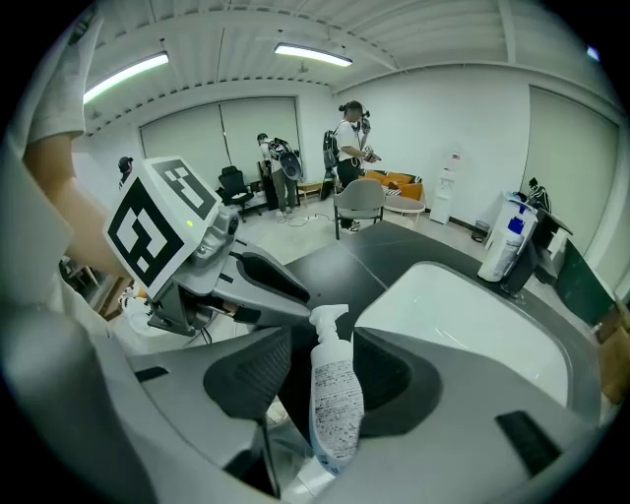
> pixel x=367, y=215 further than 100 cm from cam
Yes.
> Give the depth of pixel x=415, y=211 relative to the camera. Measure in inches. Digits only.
57.5
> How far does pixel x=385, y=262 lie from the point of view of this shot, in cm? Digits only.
30.3
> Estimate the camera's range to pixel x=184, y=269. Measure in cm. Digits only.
8.4
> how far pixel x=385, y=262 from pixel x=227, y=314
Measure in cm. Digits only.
29.5
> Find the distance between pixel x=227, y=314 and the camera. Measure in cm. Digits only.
11.1
